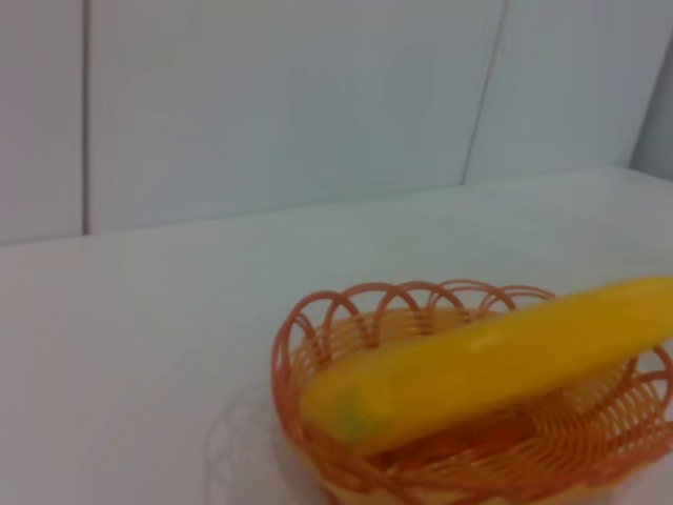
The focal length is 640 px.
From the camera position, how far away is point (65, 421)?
265 millimetres

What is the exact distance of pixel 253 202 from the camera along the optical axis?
1.645 feet

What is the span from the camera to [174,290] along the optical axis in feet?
1.251

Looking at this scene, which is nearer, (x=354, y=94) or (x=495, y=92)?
(x=354, y=94)

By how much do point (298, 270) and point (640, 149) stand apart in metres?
0.659

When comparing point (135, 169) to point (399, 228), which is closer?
point (135, 169)

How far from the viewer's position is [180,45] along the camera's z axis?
1.340 ft

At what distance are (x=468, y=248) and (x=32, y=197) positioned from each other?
313 millimetres

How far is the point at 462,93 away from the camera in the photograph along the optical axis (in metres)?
0.606

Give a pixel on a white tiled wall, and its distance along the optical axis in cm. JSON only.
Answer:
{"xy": [296, 95], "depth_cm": 48.2}

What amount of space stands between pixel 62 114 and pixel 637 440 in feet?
1.134

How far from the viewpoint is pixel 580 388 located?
295 mm

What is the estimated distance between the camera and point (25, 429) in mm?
258

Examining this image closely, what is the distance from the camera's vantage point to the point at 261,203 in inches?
19.95

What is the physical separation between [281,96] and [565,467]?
0.321 metres

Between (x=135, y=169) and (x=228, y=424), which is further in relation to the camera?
(x=135, y=169)

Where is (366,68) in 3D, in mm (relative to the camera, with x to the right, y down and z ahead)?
(30, -150, 516)

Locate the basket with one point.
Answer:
[317, 348]

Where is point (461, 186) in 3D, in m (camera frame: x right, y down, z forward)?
(0.137, -0.072, 0.667)
